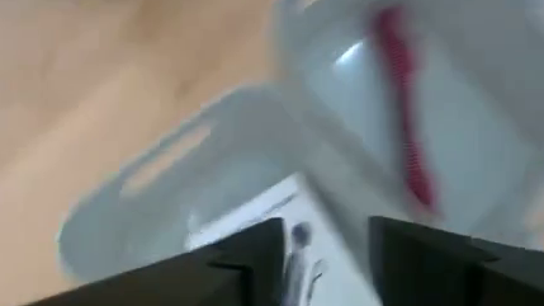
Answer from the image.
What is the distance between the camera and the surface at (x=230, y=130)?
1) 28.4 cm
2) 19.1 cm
1
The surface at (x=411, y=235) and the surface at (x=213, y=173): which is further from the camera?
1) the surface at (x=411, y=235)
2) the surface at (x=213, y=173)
2
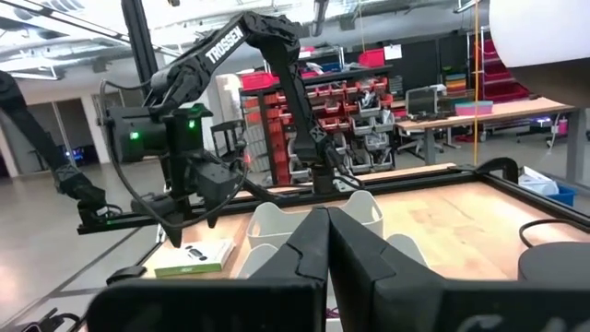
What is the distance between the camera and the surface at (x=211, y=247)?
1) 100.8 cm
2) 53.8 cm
2
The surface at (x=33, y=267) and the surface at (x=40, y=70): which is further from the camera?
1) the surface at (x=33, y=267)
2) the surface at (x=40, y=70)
2
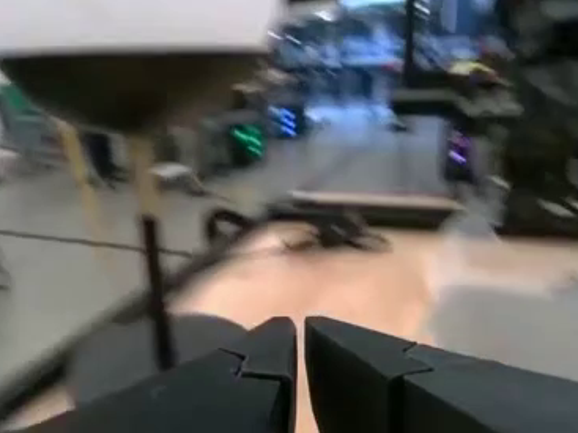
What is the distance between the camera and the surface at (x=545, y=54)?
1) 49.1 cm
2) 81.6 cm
1
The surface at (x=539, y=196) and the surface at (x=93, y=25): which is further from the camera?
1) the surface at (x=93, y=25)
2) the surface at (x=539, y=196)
2
